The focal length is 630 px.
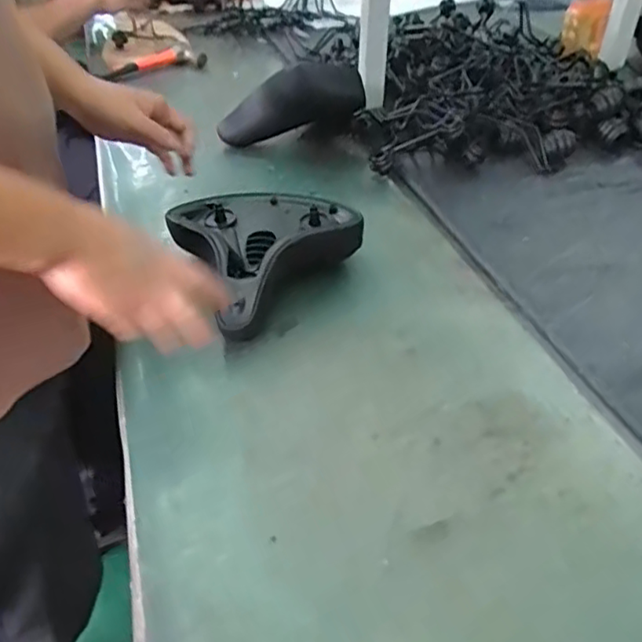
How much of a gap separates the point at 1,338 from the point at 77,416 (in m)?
0.24

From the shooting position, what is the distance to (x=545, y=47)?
1343 mm

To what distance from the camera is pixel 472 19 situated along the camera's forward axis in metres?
1.40

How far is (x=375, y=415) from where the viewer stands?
0.63 meters

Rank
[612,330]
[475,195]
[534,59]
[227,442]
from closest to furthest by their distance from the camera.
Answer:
[227,442], [612,330], [475,195], [534,59]

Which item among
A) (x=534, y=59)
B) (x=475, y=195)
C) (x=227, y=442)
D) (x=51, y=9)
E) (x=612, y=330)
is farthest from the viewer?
(x=534, y=59)

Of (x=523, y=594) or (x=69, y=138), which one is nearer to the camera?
(x=523, y=594)

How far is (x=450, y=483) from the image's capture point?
0.57 meters

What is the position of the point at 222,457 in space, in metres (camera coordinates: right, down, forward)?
(-0.094, 0.130, 0.597)

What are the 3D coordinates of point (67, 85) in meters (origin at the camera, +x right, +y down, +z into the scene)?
(-0.269, -0.250, 0.663)

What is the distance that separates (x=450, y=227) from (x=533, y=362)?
0.27 metres

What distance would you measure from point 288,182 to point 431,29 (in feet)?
1.62

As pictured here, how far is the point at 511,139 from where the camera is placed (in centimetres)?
101.8

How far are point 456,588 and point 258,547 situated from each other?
162 mm

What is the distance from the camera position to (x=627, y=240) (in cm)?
84.0

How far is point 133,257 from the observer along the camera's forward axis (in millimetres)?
570

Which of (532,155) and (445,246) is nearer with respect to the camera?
(445,246)

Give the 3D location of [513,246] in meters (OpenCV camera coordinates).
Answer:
(0.256, -0.099, 0.831)

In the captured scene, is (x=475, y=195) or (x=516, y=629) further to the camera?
(x=475, y=195)

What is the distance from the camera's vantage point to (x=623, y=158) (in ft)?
3.35

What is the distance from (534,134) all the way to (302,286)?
1.735 feet

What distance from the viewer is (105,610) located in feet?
3.59

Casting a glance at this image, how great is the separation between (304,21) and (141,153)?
74.3 cm
